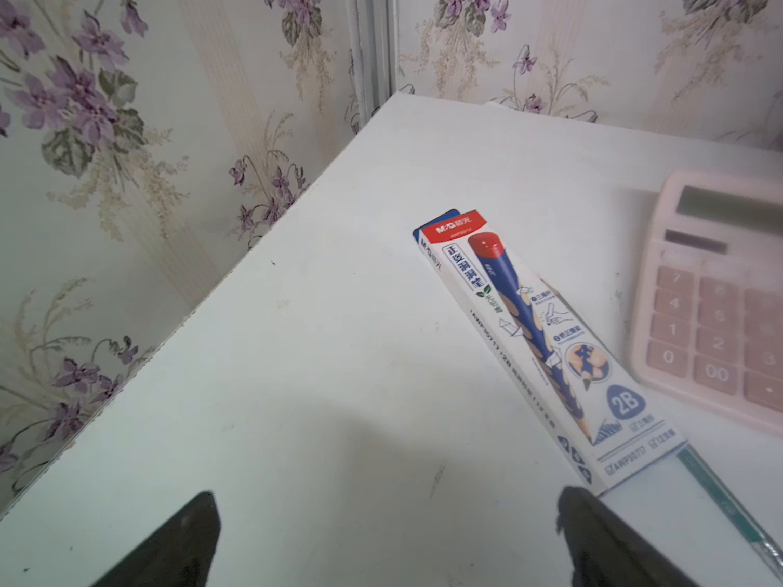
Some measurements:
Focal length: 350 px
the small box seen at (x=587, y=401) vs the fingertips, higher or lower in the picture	higher
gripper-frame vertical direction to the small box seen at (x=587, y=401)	down
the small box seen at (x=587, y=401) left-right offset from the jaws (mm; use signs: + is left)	-97
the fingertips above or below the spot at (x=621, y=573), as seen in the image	above
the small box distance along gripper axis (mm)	74
